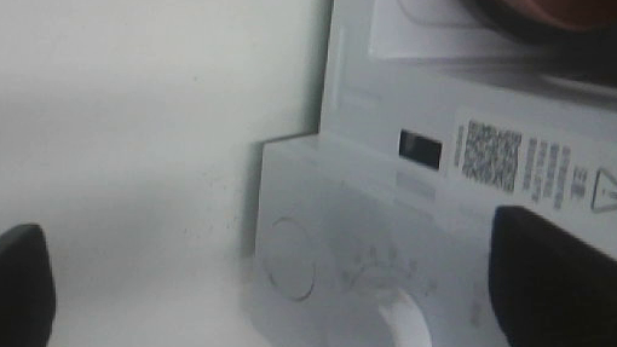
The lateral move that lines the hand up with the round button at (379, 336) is 4.1cm right.
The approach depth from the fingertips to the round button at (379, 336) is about 6.3cm.
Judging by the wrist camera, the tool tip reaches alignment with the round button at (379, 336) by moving down.
